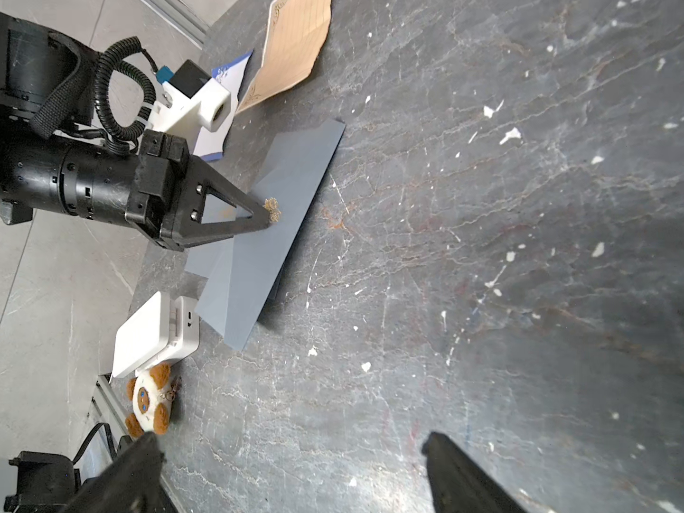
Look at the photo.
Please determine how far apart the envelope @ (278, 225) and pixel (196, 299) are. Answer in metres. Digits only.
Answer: 0.189
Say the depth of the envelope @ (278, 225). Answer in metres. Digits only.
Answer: 0.300
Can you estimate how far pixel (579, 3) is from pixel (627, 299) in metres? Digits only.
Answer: 0.163
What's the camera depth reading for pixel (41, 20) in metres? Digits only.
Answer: 0.487
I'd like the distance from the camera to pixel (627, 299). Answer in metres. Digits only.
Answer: 0.164
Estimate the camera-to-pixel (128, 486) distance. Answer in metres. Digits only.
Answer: 0.065
